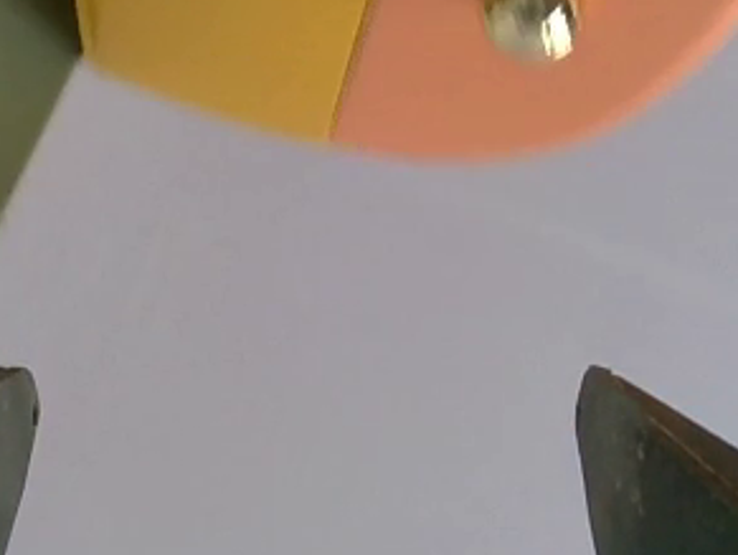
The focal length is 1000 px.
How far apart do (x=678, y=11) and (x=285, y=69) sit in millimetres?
110

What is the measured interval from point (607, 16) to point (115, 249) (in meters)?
0.370

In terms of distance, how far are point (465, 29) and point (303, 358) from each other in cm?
32.4

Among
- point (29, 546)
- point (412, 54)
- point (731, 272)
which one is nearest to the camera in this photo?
point (412, 54)

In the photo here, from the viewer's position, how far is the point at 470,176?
0.555 meters

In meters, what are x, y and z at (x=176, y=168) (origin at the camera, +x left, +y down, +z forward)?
(0.106, -0.060, 0.542)

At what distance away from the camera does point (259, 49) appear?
0.893 feet

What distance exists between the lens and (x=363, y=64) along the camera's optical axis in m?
0.266

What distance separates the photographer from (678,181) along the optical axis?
0.562m

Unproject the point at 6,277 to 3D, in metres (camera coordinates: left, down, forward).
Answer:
(0.196, 0.000, 0.531)

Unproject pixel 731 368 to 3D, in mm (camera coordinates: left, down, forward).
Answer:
(-201, 51, 556)

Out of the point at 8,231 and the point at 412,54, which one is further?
the point at 8,231

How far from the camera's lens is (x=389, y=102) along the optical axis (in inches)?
11.01

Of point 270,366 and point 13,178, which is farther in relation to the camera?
point 270,366

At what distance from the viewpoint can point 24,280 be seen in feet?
1.743

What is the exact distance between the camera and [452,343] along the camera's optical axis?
1.792 feet

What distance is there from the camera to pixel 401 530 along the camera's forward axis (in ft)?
1.761

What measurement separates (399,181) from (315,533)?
0.647 ft

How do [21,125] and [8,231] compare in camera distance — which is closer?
[21,125]

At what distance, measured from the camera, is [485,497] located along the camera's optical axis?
541 millimetres

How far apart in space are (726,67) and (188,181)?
310 millimetres

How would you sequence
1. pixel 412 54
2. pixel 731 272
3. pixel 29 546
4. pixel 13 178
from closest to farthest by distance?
1. pixel 412 54
2. pixel 13 178
3. pixel 29 546
4. pixel 731 272

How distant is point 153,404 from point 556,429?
0.720 feet
